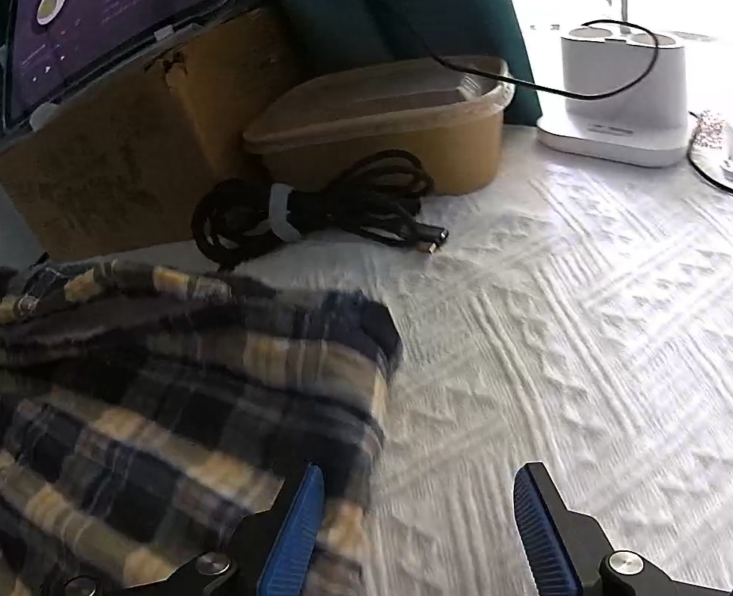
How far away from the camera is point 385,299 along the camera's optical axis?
7.82 inches

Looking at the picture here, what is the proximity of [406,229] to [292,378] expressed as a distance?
10.8cm

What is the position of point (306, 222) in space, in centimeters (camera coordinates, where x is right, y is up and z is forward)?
(-3.3, 4.1, 24.9)

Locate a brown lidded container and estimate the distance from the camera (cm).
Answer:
[393, 123], 22.3 cm

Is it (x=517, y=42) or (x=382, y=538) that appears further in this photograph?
(x=517, y=42)

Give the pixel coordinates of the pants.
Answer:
(146, 415)

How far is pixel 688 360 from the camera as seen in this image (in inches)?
5.19

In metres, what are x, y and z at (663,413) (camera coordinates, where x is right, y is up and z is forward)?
(0.094, -0.035, 0.121)

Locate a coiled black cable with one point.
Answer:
(311, 213)

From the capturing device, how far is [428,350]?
0.171 metres

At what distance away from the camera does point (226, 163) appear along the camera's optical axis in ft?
0.921

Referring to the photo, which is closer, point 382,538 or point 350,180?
point 382,538

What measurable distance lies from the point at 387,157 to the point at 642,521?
7.80 inches

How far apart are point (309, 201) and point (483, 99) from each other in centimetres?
10.7

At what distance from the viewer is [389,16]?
276mm

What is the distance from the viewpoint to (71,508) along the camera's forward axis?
0.120 meters

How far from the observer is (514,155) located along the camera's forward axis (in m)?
0.264

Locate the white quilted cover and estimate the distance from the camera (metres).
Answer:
(685,370), 0.129 metres

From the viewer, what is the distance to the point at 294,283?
8.95 inches

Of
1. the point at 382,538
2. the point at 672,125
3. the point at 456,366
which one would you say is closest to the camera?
the point at 382,538

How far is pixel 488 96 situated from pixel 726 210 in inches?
5.43

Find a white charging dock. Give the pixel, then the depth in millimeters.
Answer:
(650, 111), 230 millimeters
